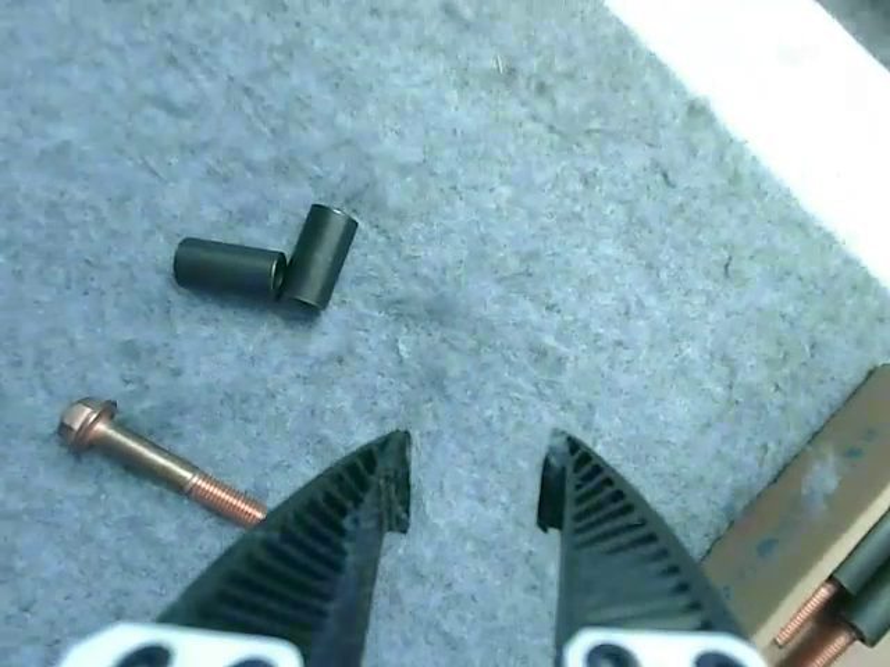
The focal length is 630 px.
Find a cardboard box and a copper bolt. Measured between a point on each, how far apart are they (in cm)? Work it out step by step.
Cardboard box: pixel (808, 520), depth ≈ 20.8 cm
Copper bolt: pixel (88, 424), depth ≈ 20.7 cm
Gap across the image ≈ 24.0 cm
Depth gap = 20.8 - 20.7 = 0.1 cm
Distance = sqrt(gap across the image^2 + depth gap^2) = sqrt(24.0^2 + 0.1^2) = 24.0 cm
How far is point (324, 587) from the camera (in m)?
0.087
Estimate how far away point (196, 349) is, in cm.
22.5
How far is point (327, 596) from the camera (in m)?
0.086
